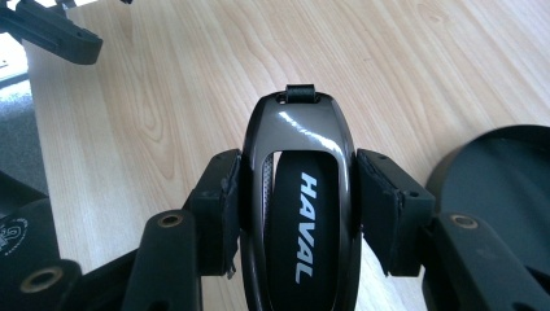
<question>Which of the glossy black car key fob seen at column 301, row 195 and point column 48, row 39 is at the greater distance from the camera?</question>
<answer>Point column 48, row 39 is farther.</answer>
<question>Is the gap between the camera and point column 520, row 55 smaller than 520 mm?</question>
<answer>yep</answer>
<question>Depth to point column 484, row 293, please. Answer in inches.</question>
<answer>It's about 1.9 in away.</answer>
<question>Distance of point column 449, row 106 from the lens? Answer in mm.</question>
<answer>It's 255 mm away.</answer>
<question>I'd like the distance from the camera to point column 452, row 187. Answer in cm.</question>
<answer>The depth is 23.1 cm.</answer>
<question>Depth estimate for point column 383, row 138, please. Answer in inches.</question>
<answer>About 9.7 in from the camera.</answer>
